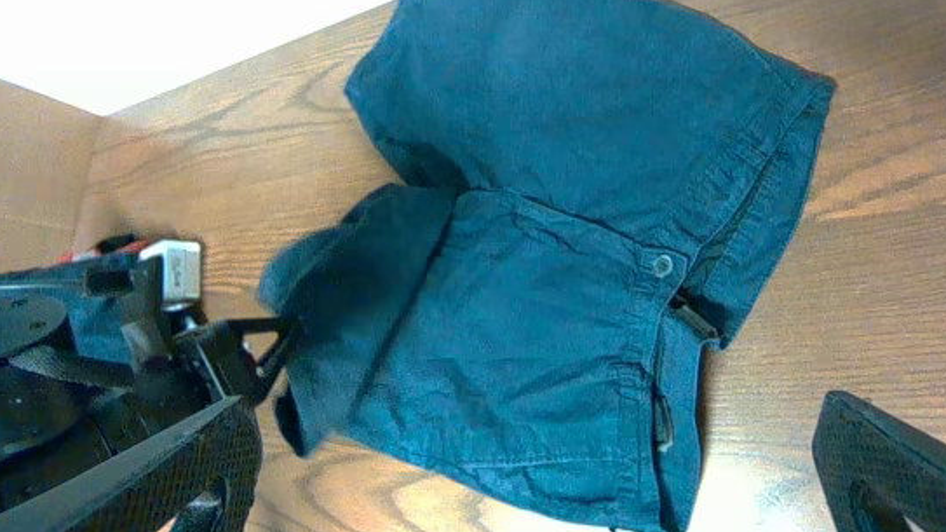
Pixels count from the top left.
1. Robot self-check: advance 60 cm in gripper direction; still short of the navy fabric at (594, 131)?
No
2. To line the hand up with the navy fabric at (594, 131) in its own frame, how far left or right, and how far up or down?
The gripper should go 5.2 cm to the right and 5.7 cm down.
